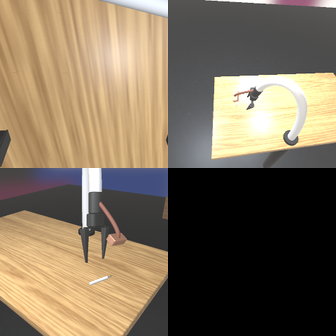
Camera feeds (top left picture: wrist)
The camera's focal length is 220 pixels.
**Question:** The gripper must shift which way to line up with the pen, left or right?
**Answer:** right

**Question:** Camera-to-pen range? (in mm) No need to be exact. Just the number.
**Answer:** 128

